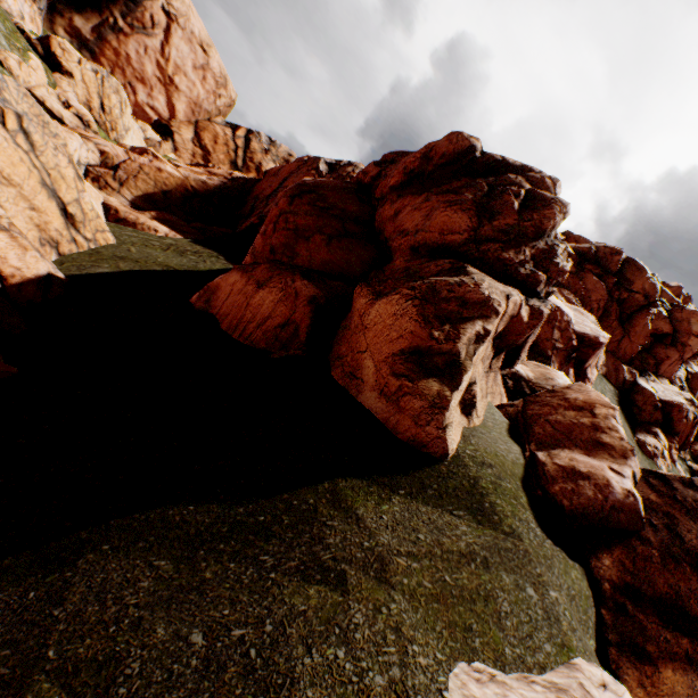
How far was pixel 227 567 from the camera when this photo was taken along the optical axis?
3.76m

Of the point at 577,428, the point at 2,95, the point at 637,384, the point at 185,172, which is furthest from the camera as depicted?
the point at 637,384

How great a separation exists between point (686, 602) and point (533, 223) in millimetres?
7388

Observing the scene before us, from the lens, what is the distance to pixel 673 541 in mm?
4894

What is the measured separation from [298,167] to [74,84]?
23072mm

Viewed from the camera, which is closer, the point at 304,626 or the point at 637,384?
the point at 304,626

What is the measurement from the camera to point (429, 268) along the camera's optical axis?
27.1 ft

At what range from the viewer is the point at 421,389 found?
20.2 feet

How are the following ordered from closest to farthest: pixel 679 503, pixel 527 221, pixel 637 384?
pixel 679 503, pixel 527 221, pixel 637 384

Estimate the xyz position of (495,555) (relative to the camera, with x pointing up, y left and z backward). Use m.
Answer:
(-2.33, -1.67, -4.10)

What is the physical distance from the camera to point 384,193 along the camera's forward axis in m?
11.3

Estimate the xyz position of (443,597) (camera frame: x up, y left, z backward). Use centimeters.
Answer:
(-243, -93, -353)

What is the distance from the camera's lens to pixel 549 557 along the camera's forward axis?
429 cm

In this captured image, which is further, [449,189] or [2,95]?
[2,95]

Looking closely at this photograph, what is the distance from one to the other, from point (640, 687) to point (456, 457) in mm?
2940

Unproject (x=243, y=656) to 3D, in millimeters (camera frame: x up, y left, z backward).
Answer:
(-2423, 830, -2840)

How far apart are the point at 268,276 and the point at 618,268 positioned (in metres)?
47.1

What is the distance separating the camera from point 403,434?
610 centimetres

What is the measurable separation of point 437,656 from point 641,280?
166 ft

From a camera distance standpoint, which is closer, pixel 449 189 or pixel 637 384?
pixel 449 189

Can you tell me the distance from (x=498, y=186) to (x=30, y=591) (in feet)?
37.2

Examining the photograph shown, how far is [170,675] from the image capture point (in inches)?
107

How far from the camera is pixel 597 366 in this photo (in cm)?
2292
